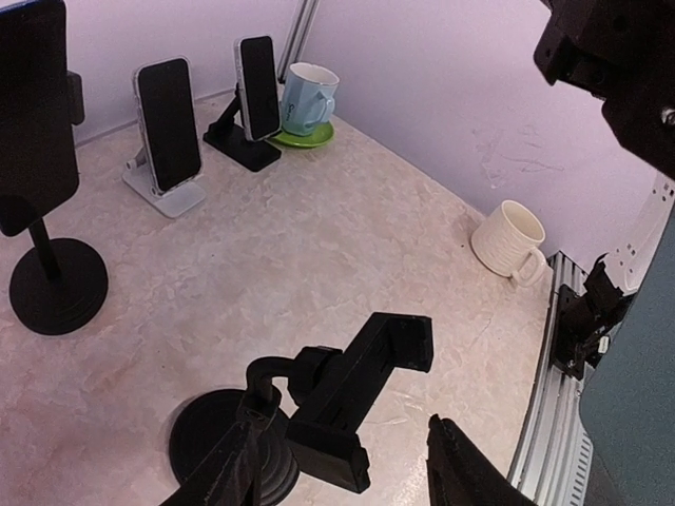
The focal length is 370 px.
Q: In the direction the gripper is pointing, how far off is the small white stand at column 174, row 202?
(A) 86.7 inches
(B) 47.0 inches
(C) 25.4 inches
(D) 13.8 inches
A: (D) 13.8 inches
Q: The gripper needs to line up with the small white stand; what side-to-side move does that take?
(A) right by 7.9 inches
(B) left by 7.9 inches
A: (B) left by 7.9 inches
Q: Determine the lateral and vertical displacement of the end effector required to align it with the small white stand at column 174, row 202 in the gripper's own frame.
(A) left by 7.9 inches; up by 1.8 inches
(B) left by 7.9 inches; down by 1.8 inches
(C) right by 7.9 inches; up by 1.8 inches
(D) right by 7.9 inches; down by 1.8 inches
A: (B) left by 7.9 inches; down by 1.8 inches
